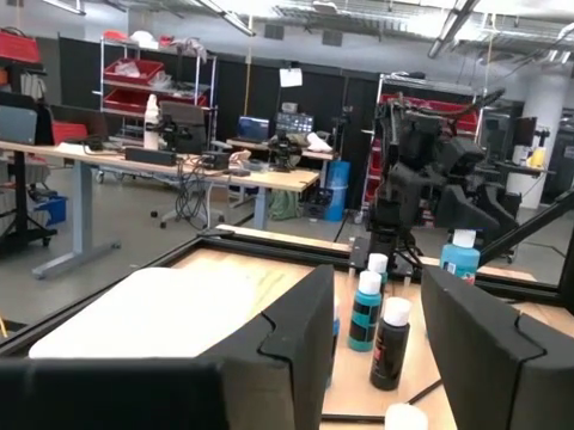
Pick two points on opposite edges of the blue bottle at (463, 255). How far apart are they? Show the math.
True size ≈ 4.5 cm
Opposite edges: (443, 251), (478, 258)
Size in pixels = √((478 - 443)² + (258 - 251)²) = 36 px
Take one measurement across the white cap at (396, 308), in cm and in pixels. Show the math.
True size ≈ 3.0 cm
Opposite edges: (393, 326), (399, 298)
Size in pixels = √((399 - 393)² + (326 - 298)²) = 29 px
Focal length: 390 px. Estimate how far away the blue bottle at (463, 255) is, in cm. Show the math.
Depth = focal length · true size / size in pixels = 390 · 4.5 / 36 = 48.8 cm
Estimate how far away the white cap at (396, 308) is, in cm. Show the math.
Depth = focal length · true size / size in pixels = 390 · 3.0 / 29 = 40.3 cm
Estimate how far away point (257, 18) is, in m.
4.882
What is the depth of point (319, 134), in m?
4.642
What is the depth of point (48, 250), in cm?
268.2
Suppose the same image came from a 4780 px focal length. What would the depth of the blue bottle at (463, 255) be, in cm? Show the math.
Depth = focal length · true size / size in pixels = 4780 · 4.5 / 36 = 597.5 cm
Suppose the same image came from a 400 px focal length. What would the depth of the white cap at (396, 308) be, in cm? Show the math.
Depth = focal length · true size / size in pixels = 400 · 3.0 / 29 = 41.4 cm
